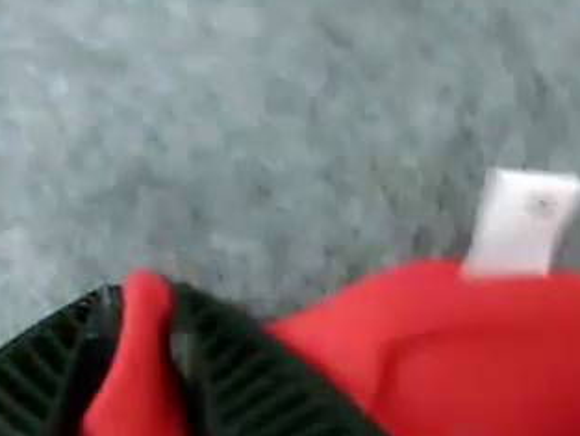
- true distance the spot at pixel (54, 36) to the spot at pixel (176, 383) (inches): 2.1
- point-to-point distance the spot at pixel (579, 253)–the spot at pixel (314, 43) (inches): 2.0
- distance the spot at pixel (369, 38) to the spot at pixel (184, 321) (inches): 2.0
- the spot at pixel (369, 38) z distance from camera (inches): 5.0
- depth of the spot at pixel (167, 39) (inches): 4.8
- the spot at pixel (579, 253) camera depth (inches): 5.4
